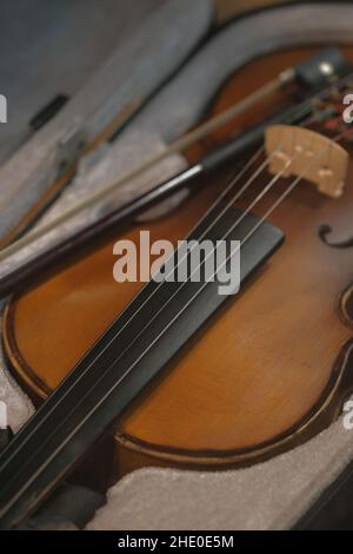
* **viewer distance to the violin bridge:** 0.45 metres
* **the violin bridge longest visible dimension:** 0.04 metres
